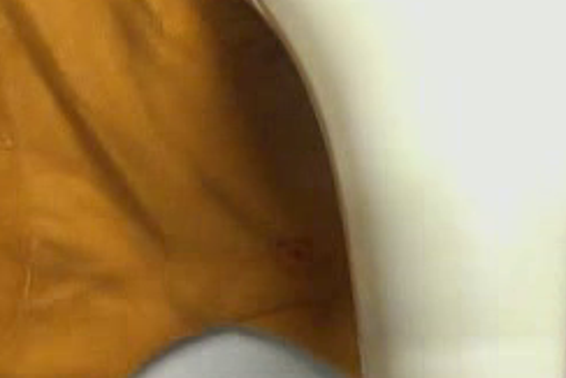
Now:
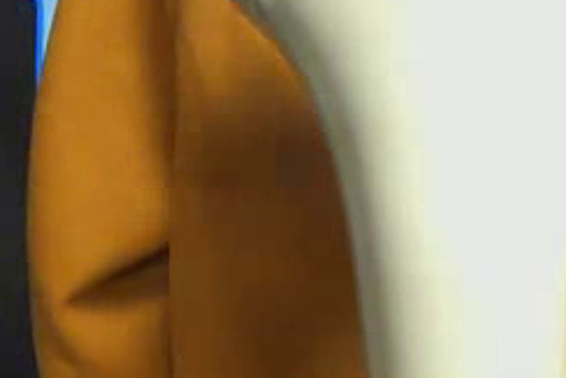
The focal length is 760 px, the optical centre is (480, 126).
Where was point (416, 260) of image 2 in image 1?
moved
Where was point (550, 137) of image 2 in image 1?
moved
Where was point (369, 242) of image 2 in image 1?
moved
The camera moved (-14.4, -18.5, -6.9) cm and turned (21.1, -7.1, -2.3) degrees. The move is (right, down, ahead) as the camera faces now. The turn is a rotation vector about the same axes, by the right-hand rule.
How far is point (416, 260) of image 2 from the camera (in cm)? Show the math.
In image 1: it moved, so can't triangulate
Estimated depth ≈ 11.2 cm
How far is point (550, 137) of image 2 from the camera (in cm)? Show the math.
In image 1: it moved, so can't triangulate
Estimated depth ≈ 11.9 cm
